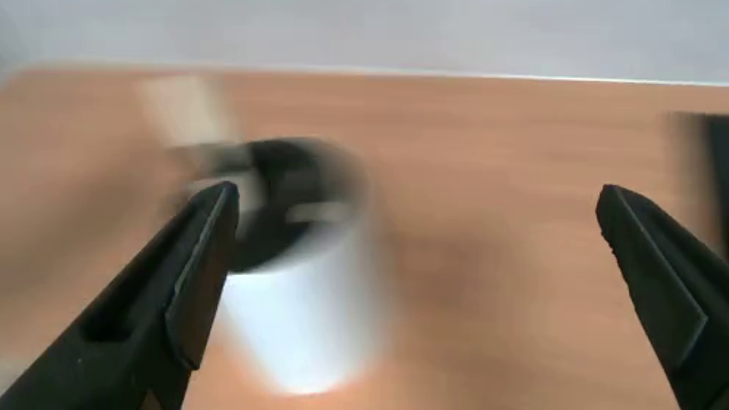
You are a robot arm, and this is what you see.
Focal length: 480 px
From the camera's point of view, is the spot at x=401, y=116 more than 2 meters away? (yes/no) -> No.
